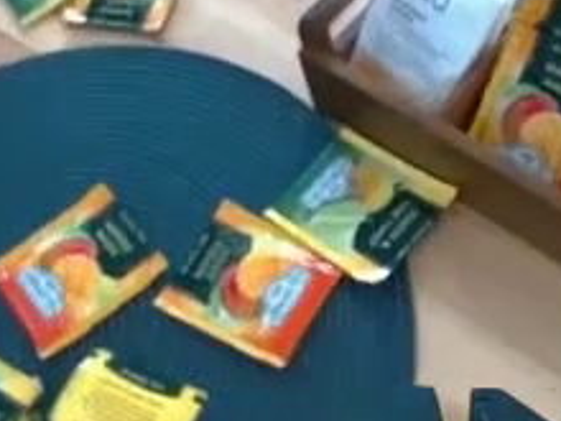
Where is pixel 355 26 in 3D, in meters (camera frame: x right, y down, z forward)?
(0.040, -0.093, 0.434)

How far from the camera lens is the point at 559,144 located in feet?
1.247

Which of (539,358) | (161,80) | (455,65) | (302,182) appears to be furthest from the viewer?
(161,80)

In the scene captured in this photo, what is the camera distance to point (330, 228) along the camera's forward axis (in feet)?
1.376

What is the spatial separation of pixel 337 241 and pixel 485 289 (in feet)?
0.253

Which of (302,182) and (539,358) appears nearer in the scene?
(539,358)

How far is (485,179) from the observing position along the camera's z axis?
0.381m

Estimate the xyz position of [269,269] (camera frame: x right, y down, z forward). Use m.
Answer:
(-0.004, 0.030, 0.416)

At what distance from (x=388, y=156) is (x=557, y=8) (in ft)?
0.362

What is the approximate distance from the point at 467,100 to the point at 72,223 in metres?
0.216

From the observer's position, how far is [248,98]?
47.9 centimetres

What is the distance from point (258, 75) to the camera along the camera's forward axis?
48.6 centimetres

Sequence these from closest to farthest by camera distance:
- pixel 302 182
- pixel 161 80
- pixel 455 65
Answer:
1. pixel 455 65
2. pixel 302 182
3. pixel 161 80

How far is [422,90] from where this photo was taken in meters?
0.413

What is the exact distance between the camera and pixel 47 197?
473 mm

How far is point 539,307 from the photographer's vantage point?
0.378 m

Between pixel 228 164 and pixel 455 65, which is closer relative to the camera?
pixel 455 65

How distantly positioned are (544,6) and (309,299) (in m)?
0.177

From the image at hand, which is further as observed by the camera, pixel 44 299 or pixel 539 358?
pixel 44 299

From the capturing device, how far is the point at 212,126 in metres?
0.474

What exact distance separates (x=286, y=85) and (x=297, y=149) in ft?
0.154

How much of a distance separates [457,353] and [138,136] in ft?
0.717

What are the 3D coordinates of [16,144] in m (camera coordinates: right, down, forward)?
(-0.147, -0.036, 0.498)
